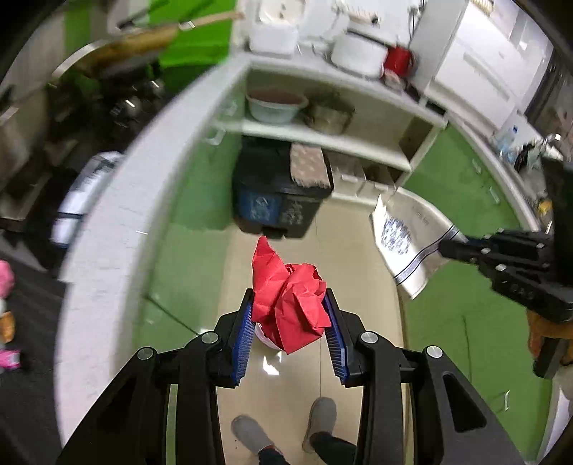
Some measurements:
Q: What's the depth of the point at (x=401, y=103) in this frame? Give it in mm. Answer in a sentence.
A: Along the camera's viewing axis, the point at (x=401, y=103) is 693 mm out.
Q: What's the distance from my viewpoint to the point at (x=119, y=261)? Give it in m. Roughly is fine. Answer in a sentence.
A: The distance from the camera to the point at (x=119, y=261) is 0.16 m.
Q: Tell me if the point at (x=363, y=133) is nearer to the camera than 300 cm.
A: yes
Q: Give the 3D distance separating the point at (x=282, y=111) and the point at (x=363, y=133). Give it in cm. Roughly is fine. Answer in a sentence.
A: In the real scene, the point at (x=282, y=111) and the point at (x=363, y=133) are separated by 52 cm, point to point.
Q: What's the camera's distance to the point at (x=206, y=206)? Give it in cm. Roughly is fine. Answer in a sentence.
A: Measured from the camera, the point at (x=206, y=206) is 48 cm away.
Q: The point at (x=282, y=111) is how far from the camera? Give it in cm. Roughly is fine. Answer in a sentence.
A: Relative to the camera, the point at (x=282, y=111) sits at a depth of 86 cm.
